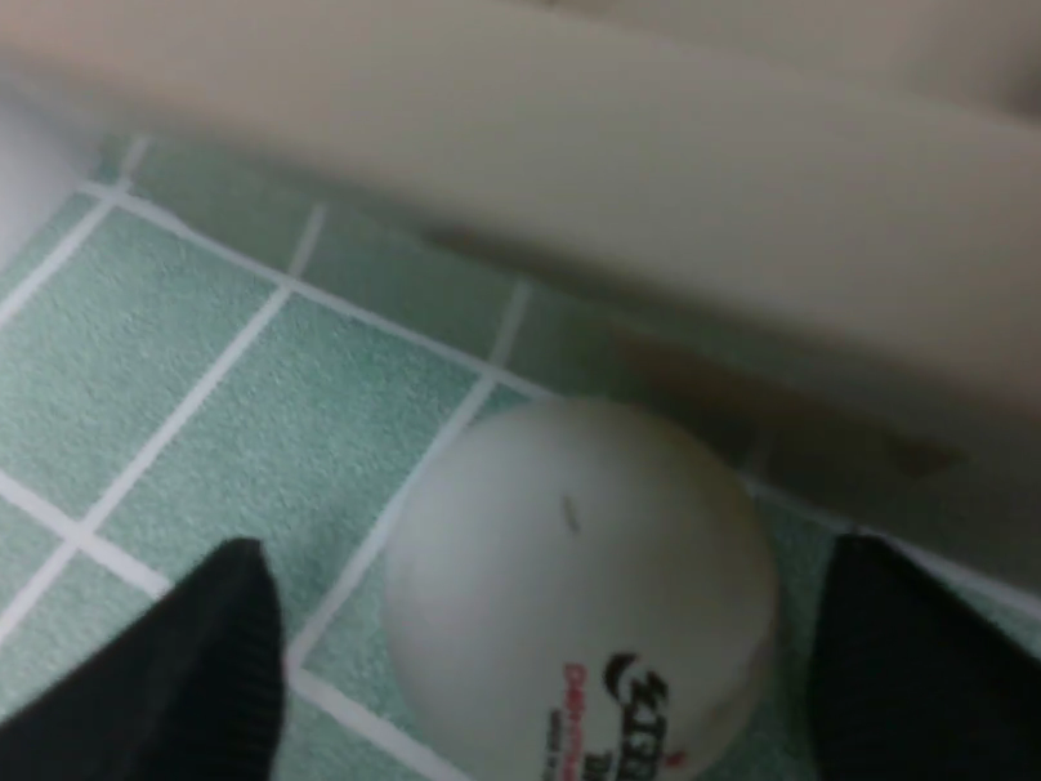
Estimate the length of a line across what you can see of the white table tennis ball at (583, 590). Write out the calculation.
True size ≈ 3.8 cm
Edges: (385, 590), (777, 590)
Size in the image = 777 - 385 = 392 px
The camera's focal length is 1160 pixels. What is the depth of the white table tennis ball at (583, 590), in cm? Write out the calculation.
Depth = focal length · true size / size in the image = 1160 · 3.8 / 392 = 11.2 cm
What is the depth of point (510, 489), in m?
0.110
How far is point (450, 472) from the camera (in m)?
0.115
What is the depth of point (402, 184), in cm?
7.3
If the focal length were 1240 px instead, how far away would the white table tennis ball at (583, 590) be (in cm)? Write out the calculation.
Depth = focal length · true size / size in the image = 1240 · 3.8 / 392 = 12.0 cm
